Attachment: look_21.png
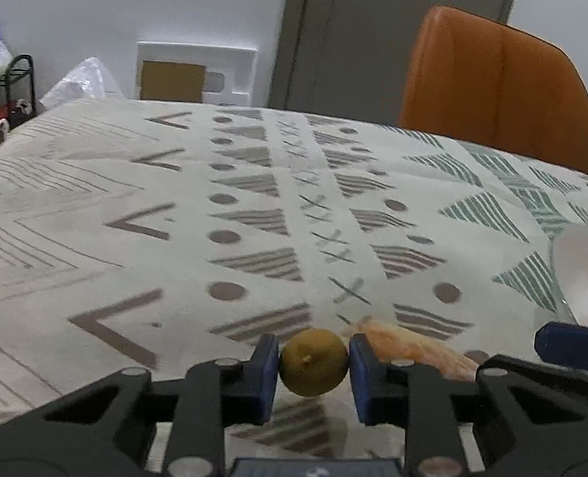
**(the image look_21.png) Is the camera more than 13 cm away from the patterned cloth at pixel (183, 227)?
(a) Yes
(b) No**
(a) Yes

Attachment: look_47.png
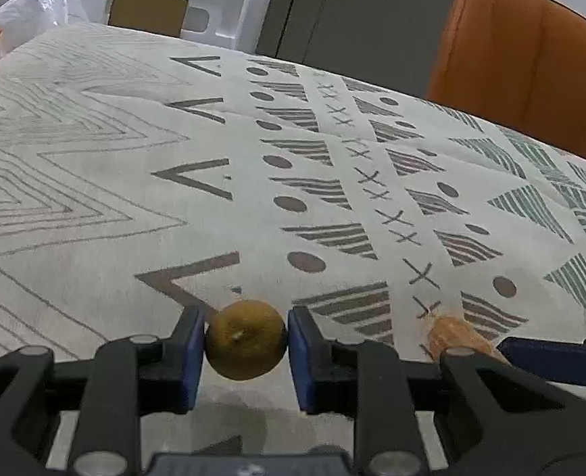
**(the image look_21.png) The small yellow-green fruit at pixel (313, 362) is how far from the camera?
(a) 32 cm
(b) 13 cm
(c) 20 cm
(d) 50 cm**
(b) 13 cm

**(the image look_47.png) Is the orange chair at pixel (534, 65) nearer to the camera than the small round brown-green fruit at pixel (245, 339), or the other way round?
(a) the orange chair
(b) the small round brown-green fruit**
(b) the small round brown-green fruit

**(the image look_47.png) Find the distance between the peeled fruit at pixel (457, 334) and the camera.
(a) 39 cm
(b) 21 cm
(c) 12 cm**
(b) 21 cm

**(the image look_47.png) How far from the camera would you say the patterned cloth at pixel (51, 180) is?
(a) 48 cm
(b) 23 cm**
(b) 23 cm

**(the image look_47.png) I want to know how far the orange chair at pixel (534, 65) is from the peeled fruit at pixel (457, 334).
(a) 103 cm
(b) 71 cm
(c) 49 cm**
(b) 71 cm

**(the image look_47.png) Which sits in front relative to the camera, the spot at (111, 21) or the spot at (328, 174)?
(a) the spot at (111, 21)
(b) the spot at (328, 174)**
(b) the spot at (328, 174)

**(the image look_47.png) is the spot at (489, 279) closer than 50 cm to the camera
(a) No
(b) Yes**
(b) Yes

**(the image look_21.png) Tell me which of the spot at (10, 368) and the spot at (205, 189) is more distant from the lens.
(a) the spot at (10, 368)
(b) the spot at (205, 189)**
(b) the spot at (205, 189)

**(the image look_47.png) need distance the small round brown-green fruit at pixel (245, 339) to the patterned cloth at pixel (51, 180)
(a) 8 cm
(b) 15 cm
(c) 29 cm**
(b) 15 cm

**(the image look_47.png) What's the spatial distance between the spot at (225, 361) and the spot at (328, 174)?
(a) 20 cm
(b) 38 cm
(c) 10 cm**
(a) 20 cm

